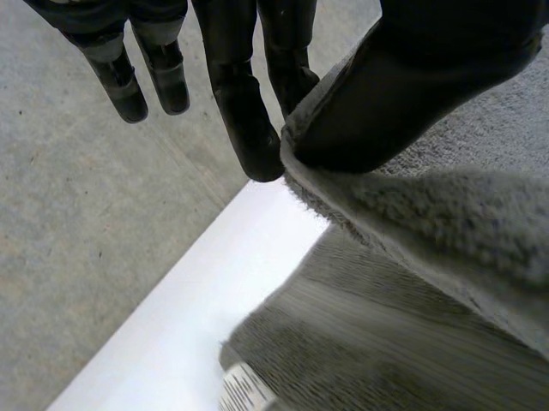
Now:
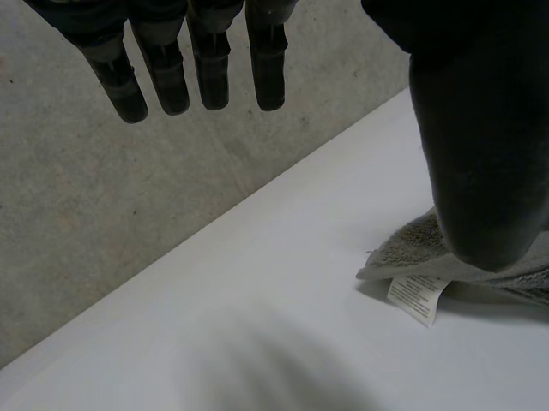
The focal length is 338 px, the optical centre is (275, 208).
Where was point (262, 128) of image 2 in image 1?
[222, 130]
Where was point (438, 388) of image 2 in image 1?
out of view
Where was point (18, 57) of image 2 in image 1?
out of view
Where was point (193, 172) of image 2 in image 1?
[158, 192]
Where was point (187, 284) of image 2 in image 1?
[191, 320]
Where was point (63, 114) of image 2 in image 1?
out of view
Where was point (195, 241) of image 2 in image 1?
[180, 269]
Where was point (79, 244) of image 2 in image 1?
[37, 310]
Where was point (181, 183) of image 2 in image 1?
[147, 208]
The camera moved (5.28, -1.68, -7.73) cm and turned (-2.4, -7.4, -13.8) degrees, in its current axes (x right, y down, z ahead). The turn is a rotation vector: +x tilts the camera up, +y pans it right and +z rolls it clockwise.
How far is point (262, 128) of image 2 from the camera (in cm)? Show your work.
Match in image 1: (222, 130)
Lens distortion: small
Corrected for the turn = (222, 130) rotated by (2.4, 7.4, 13.8) degrees = (287, 111)
Disparity in x = 287 - 262 = 25 px
Pixels from centre = 287 - 275 = 12 px
Depth = (focal length × move right - pixels from centre × move ahead) / disparity = (338 × 5.28 - 12 × (-7.73)) / 25 = (1784.64 - (-92.76)) / 25 = 1877.4 / 25 = 75.1 cm
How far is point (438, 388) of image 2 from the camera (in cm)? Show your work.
Match in image 1: out of view, so can't triangulate
Depth by eye ≈ 19.3 cm
